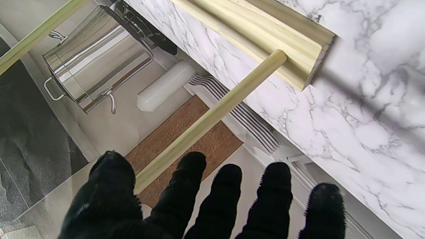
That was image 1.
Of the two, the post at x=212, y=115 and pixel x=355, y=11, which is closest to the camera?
For the post at x=212, y=115 versus pixel x=355, y=11, closer to the camera is pixel x=355, y=11.
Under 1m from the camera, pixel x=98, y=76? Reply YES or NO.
YES
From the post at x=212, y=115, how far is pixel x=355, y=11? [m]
The distance from the post at x=212, y=115 to pixel x=355, y=11 is 0.132m.
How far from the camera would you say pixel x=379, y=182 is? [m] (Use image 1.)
The distance between the lens and pixel x=379, y=182 is 0.301m.
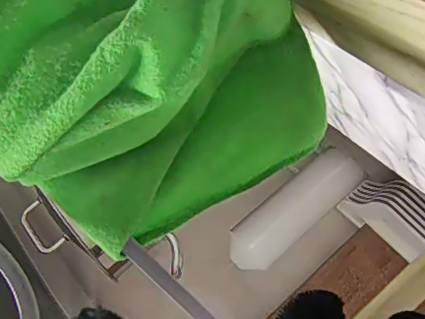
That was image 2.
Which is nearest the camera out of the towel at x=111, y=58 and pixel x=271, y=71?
Comparing the towel at x=111, y=58 with pixel x=271, y=71, the nearer to the camera is the towel at x=111, y=58.
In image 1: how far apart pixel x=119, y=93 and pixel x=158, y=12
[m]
The estimated distance from pixel x=158, y=12 to pixel x=119, y=93 is 0.209m.
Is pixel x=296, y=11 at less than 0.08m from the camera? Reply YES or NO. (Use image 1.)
NO
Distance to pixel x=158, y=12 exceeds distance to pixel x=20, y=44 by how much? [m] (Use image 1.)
Compared with pixel x=20, y=44, pixel x=158, y=12 is farther from the lens by 0.170m.
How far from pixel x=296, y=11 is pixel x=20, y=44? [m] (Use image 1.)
Pixel x=20, y=44 and pixel x=296, y=11 are 0.363m apart.
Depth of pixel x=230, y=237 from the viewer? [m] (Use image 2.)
From the look of it, pixel x=230, y=237 is 0.569m from the camera.
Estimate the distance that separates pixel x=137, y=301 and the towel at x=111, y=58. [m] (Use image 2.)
A straight line from pixel x=137, y=301 to the towel at x=111, y=58 would be 0.358m long.
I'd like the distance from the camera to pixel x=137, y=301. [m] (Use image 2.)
From the lens, pixel x=137, y=301 is about 0.568m away.
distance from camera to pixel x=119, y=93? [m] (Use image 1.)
Pixel x=119, y=93 has a depth from the camera of 0.538m.
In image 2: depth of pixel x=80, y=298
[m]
Relative to the camera, pixel x=80, y=298 sits at a depth of 0.593m.
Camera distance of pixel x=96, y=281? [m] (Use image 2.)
The z-distance from the camera to pixel x=96, y=281 is 0.600m.
